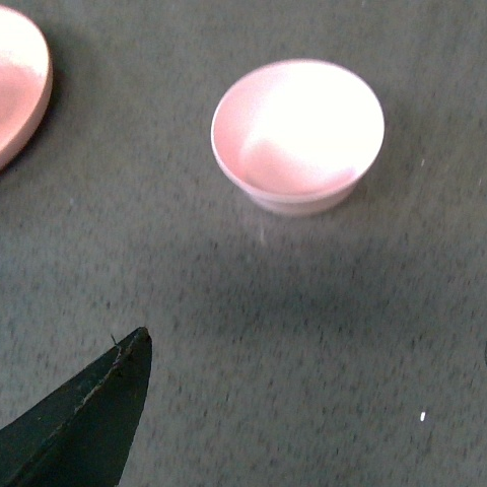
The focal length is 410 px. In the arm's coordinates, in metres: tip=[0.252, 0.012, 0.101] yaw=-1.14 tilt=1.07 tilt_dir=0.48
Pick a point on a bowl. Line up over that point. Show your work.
Bowl: at (297, 131)
Going straight down, the gripper lands at: (318, 428)
Offset right in the picture ≈ -0.011 m
Offset up in the picture ≈ 0.220 m
Picture right, in the arm's axes = (cos(yaw), sin(yaw)) = (cos(-1.14), sin(-1.14)) = (0.418, -0.909)
Picture up, in the arm's axes = (-sin(yaw), cos(yaw)) = (0.909, 0.418)
Move = offset right × picture right + offset up × picture up = -0.011 × (0.418, -0.909) + 0.220 × (0.909, 0.418) = (0.195, 0.102) m
Target = tip + move = (0.252, 0.012) + (0.195, 0.102) = (0.447, 0.114) m
Distance to move = √(0.195² + 0.102²) = 0.220 m
Lined up to begin with (within 0.02 m)? 0.220 ≥ 0.02, so no
